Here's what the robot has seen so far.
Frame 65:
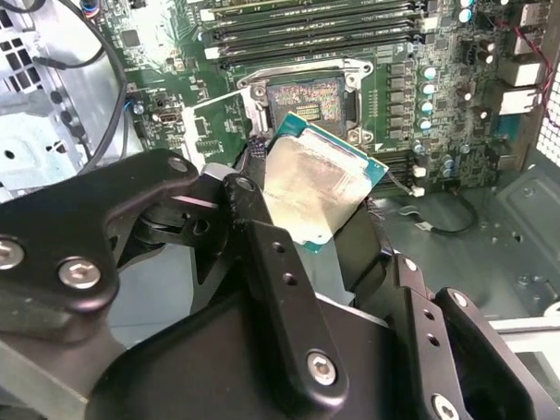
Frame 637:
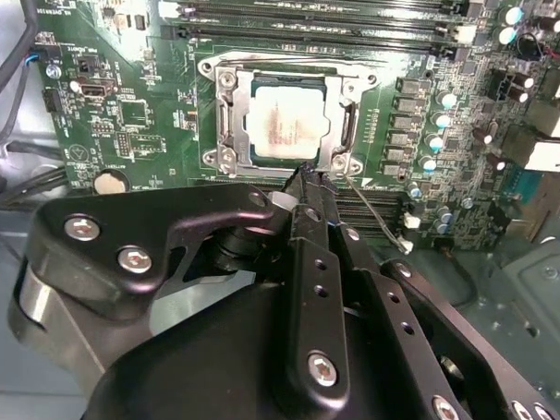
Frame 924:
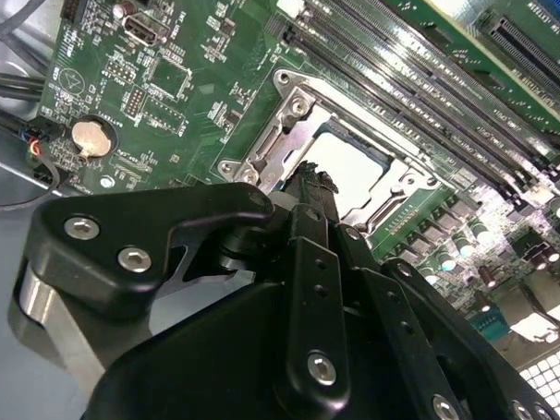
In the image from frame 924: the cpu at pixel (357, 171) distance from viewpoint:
185 millimeters.
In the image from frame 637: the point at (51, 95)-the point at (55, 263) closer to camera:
The point at (55, 263).
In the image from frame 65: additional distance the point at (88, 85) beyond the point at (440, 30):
44 millimeters.
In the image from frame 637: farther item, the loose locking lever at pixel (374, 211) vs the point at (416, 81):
The loose locking lever at pixel (374, 211).
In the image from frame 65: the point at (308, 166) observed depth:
138 millimeters.
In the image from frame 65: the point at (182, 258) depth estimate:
314 millimeters.
